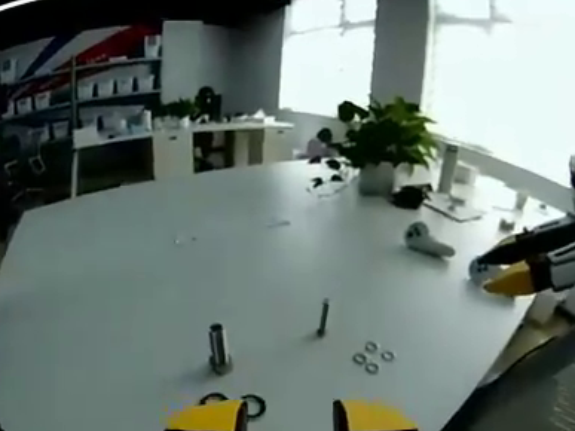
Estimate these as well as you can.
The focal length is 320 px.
Along the viewing direction, how far away is the spot at [76, 43]? Answer: 3.84 m
Along the viewing direction, how far away is the spot at [474, 226]? Answer: 0.88 m
Along the viewing direction, how far away is the spot at [40, 198]? Answer: 3.22 m
Along the viewing direction, how far away is the spot at [263, 21]? Answer: 4.37 m
Along the viewing direction, how far away is the spot at [468, 39]? Answer: 2.05 m
Along the viewing direction, how far away is the spot at [251, 326]? Answer: 0.42 m
Between the spot at [76, 43] and the spot at [263, 21], what's the distance? Answer: 3.16 m
